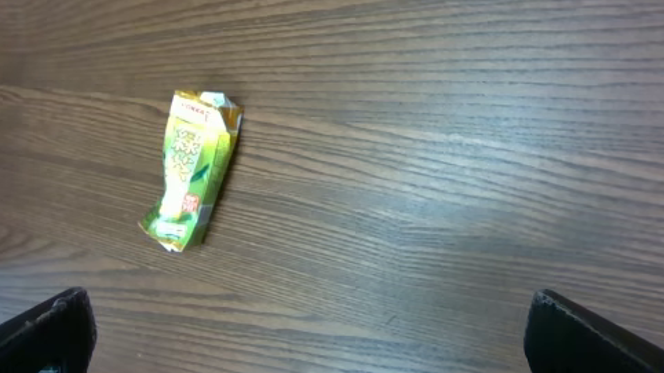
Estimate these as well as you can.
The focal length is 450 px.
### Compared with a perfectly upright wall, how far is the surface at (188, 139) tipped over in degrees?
65 deg

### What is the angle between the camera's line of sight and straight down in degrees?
17 deg

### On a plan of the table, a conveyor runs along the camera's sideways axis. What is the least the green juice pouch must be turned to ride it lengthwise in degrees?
77 deg

